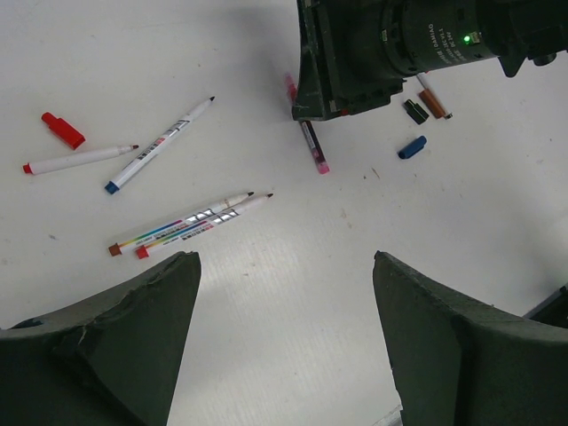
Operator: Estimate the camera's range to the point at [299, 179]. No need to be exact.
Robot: 36 centimeters
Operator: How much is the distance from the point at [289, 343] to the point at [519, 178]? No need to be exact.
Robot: 40 centimeters
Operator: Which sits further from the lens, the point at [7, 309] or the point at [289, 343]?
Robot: the point at [289, 343]
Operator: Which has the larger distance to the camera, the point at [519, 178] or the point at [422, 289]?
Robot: the point at [519, 178]
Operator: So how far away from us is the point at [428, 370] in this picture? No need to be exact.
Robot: 9 centimeters
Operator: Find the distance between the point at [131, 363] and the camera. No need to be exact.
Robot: 9 centimeters
